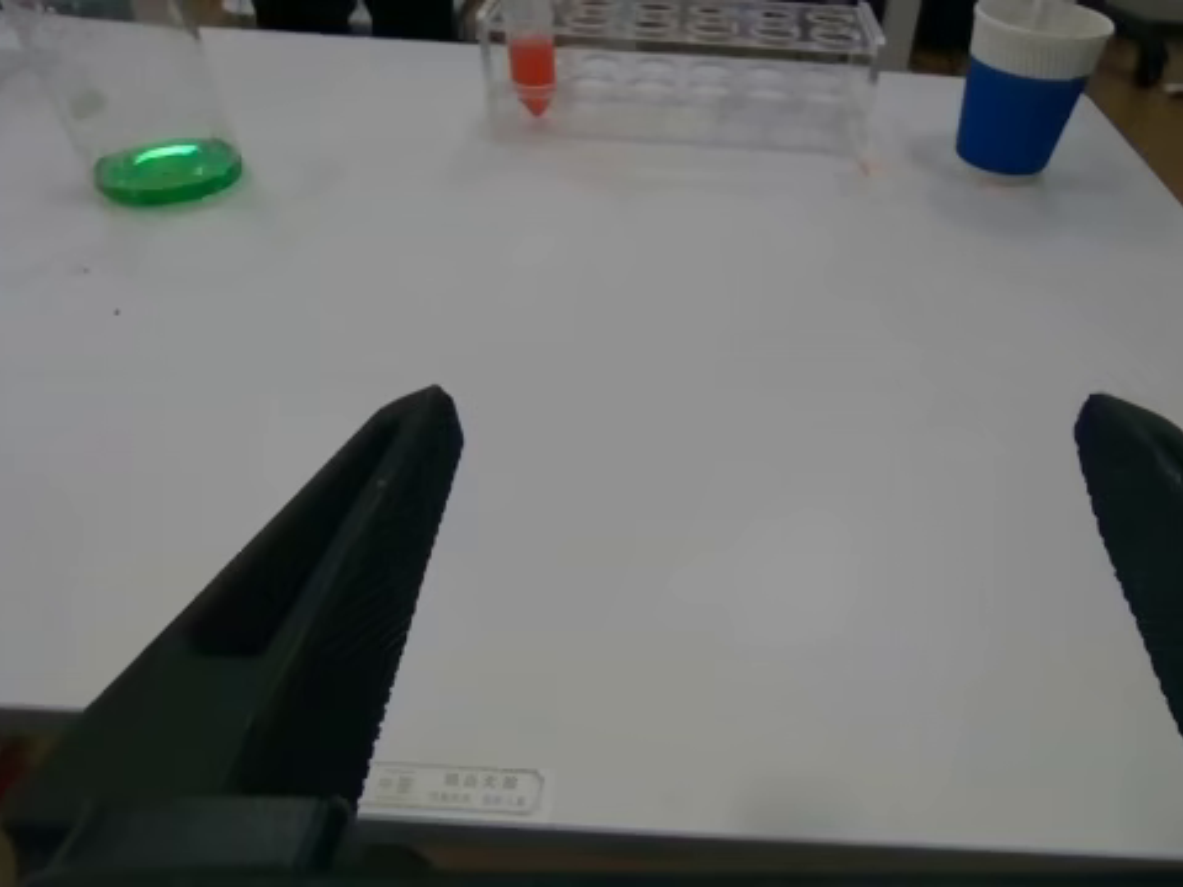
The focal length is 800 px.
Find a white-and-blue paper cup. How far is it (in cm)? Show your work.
Location: (1036, 50)
Edge pixels: (967, 79), (1077, 94)
Span in the image = √((1077 − 967)² + (94 − 79)²) = 111 px
Physical span ≈ 6.2 cm
Depth = focal length × physical span / span in the image = 800 × 6.2 / 111 = 44.7 cm
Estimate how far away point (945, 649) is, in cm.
25.7
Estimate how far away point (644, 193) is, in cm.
46.6
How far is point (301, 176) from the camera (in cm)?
45.8
